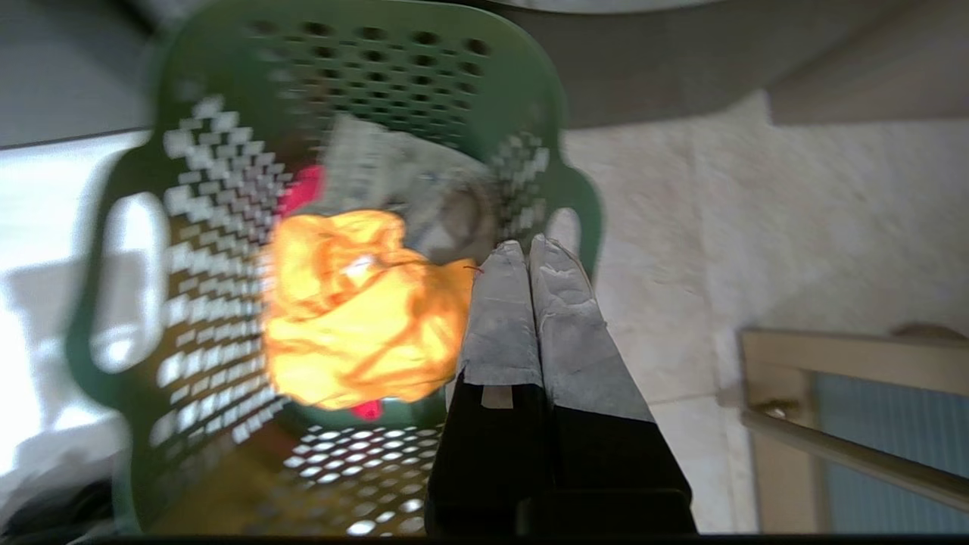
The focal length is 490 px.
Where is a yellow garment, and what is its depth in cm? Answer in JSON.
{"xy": [368, 305], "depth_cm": 44.2}
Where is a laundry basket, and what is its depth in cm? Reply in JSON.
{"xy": [250, 464], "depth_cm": 45.2}
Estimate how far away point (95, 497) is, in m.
0.548
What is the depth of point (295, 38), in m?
0.364
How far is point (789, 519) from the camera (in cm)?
63.5
